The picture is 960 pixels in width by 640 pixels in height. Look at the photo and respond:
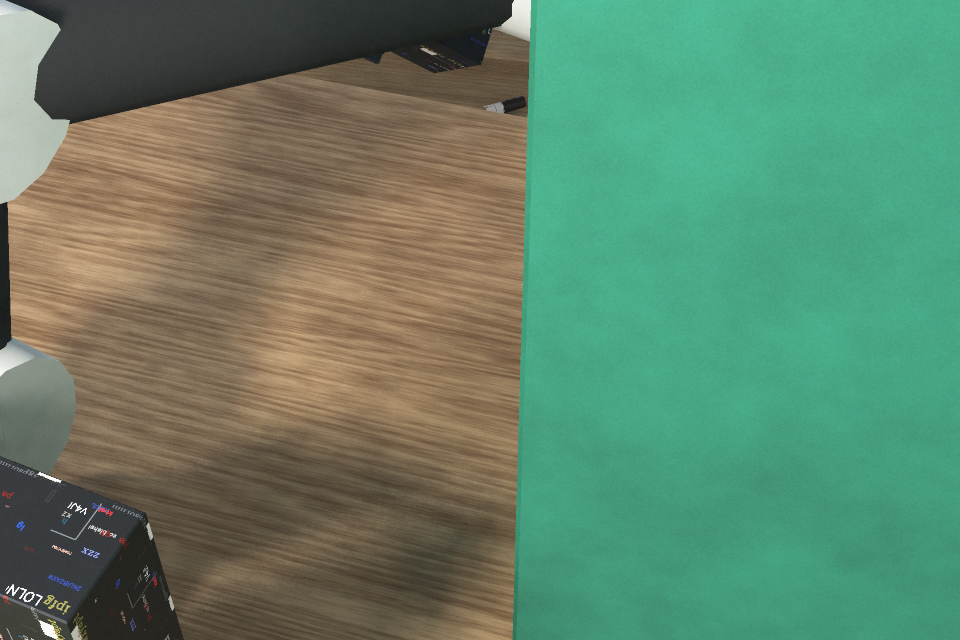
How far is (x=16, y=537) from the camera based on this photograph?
0.60 meters

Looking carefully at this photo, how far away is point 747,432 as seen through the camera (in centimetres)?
51.4

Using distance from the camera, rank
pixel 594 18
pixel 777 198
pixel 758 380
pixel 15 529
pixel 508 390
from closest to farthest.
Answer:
pixel 594 18
pixel 777 198
pixel 758 380
pixel 15 529
pixel 508 390

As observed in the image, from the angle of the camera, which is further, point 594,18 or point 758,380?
point 758,380

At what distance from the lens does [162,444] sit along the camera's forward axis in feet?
3.33

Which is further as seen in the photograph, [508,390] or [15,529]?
[508,390]

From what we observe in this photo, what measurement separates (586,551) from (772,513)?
0.278 feet

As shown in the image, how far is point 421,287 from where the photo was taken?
3.647 feet

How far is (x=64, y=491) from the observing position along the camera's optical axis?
0.62 metres

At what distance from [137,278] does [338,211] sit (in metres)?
0.16

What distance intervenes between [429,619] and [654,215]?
528mm

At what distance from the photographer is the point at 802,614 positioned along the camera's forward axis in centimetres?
58.8

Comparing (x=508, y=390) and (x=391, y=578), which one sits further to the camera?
(x=508, y=390)

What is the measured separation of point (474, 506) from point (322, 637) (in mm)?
135

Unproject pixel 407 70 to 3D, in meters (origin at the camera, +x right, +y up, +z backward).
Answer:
(-0.114, 0.393, -2.331)

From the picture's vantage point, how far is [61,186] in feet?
3.89

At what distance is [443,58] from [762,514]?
591 millimetres

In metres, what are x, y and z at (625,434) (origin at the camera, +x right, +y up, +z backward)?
(0.052, -0.041, -0.533)

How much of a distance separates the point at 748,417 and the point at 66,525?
0.28 metres

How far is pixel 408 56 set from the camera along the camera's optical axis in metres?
1.08

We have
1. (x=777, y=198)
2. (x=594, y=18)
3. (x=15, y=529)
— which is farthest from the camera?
(x=15, y=529)

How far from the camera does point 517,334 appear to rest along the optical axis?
108.0 cm

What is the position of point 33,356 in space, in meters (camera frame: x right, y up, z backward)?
(-0.232, -0.019, -0.769)
